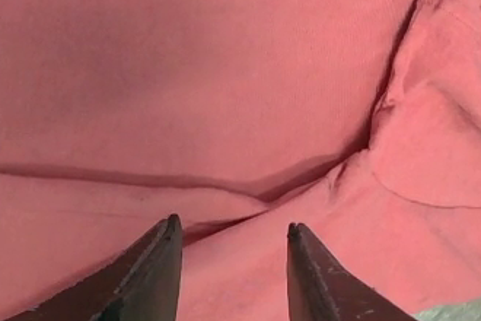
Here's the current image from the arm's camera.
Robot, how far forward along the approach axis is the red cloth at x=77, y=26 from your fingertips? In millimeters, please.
Roughly 66 mm.
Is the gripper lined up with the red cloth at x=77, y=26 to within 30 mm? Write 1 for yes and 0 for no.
0
